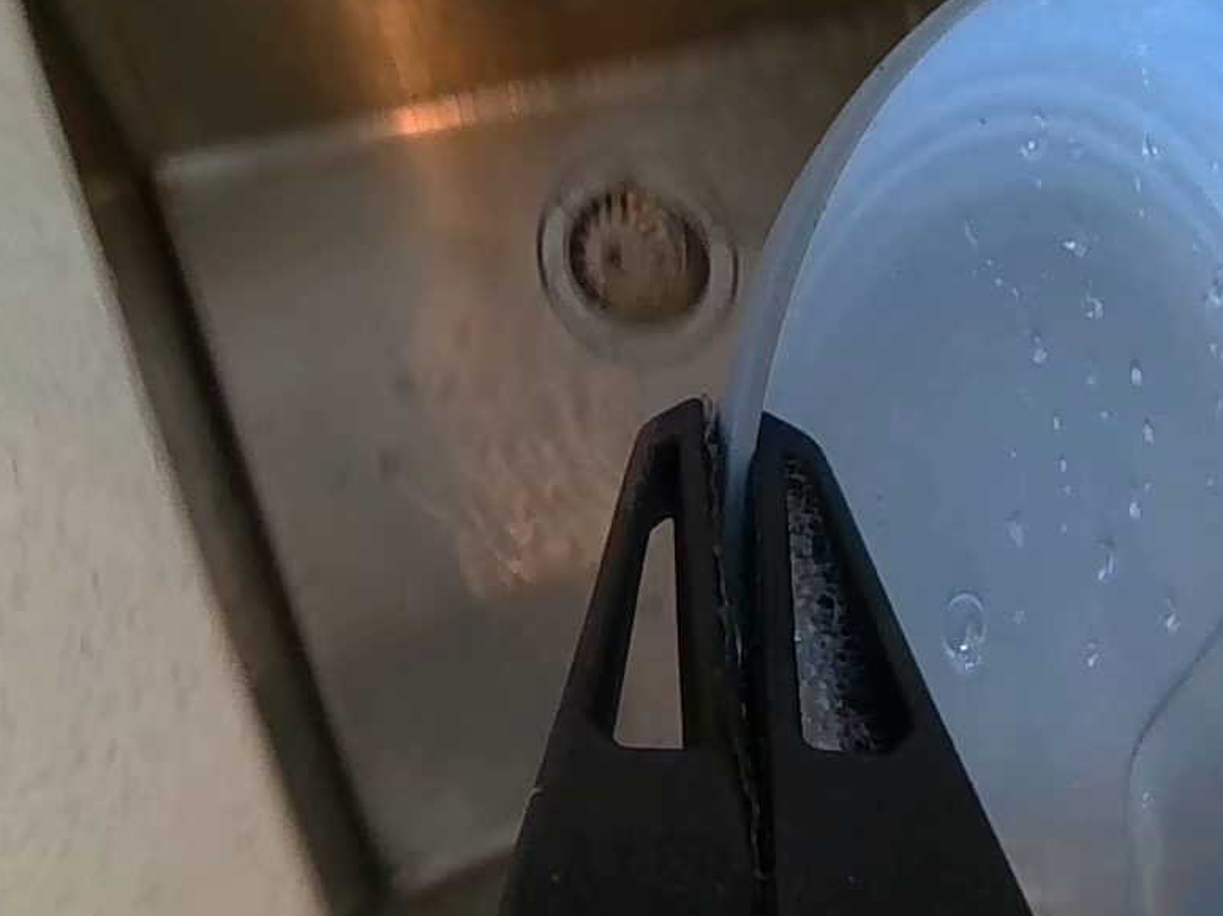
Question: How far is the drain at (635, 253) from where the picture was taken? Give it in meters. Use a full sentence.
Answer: The camera sees the drain at (635, 253) at a depth of 0.617 metres.

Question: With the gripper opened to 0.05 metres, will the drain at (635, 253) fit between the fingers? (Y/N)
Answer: N

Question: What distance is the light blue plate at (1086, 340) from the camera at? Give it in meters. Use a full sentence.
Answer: The z-distance from the camera to the light blue plate at (1086, 340) is 0.192 metres.

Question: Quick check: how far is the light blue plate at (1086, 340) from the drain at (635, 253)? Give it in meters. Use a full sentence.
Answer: The Euclidean distance from the light blue plate at (1086, 340) to the drain at (635, 253) measures 0.445 metres.

